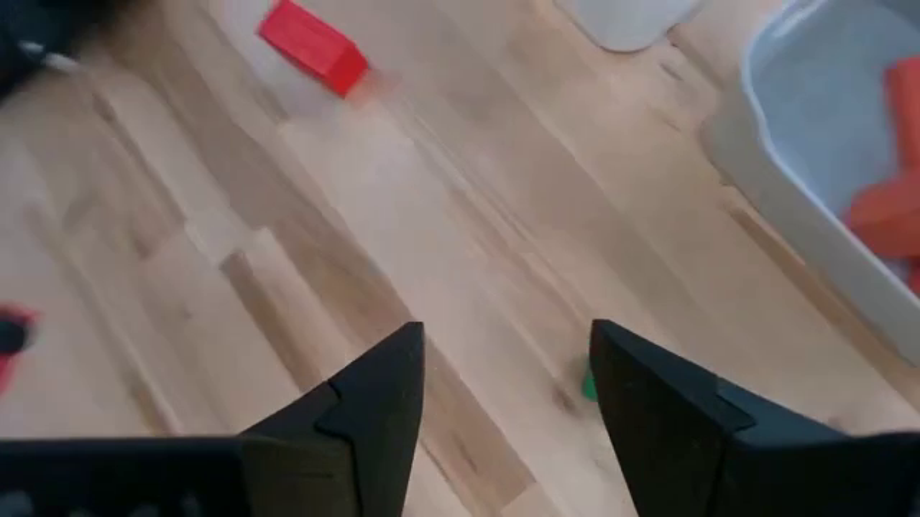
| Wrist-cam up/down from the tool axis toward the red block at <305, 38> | up |
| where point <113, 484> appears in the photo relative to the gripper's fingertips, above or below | below |
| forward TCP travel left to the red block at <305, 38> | 22.0 cm |
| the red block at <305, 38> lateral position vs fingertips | 11.1 cm to the left |
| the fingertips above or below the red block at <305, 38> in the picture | below |
